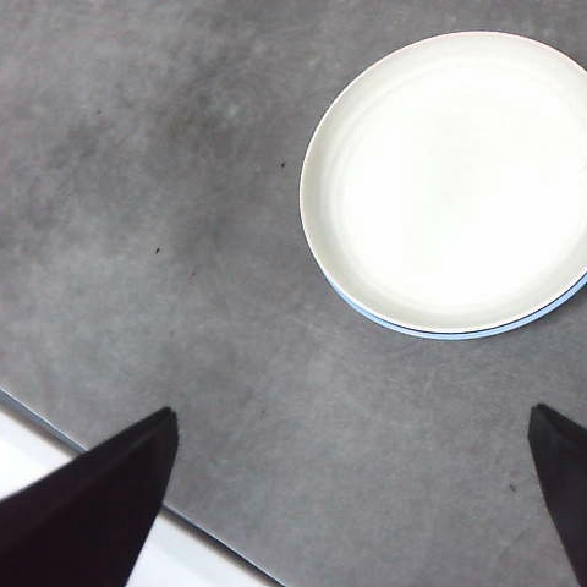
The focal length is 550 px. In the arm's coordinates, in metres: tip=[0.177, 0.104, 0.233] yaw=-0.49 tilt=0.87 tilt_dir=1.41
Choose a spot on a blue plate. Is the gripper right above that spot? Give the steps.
Blue plate: at (479, 333)
Going straight down, the gripper lands at: (489, 502)
Error right in the image: about 0.007 m
Error up in the image: about 0.091 m
Image right, in the arm's axes = (cos(yaw), sin(yaw)) = (cos(-0.49), sin(-0.49)) = (0.882, -0.471)
Image up, in the arm's axes = (-sin(yaw), cos(yaw)) = (0.471, 0.882)
Move = error right * image right + error up * image up = 0.007 * (0.882, -0.471) + 0.091 * (0.471, 0.882) = (0.049, 0.077) m
Goal = tip + move = (0.177, 0.104) + (0.049, 0.077) = (0.226, 0.181) m
Length of the move = sqrt(0.049^2 + 0.077^2) = 0.091 m
Lined up (within 0.02 m)? 0.091 >= 0.02, so no
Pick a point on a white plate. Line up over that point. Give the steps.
White plate: at (466, 177)
Going straight down, the gripper lands at: (489, 502)
Error right in the image: about 0.007 m (as if seen from straight overhead; perspective puts the point's pixel left of the landing spot)
Error up in the image: about 0.209 m
Image right, in the arm's axes = (cos(yaw), sin(yaw)) = (cos(-0.49), sin(-0.49)) = (0.882, -0.471)
Image up, in the arm's axes = (-sin(yaw), cos(yaw)) = (0.471, 0.882)
Move = error right * image right + error up * image up = 0.007 * (0.882, -0.471) + 0.209 * (0.471, 0.882) = (0.105, 0.181) m
Goal = tip + move = (0.177, 0.104) + (0.105, 0.181) = (0.282, 0.285) m
Length of the move = sqrt(0.105^2 + 0.181^2) = 0.209 m
Lined up before the move (within 0.02 m)? 0.209 >= 0.02, so no
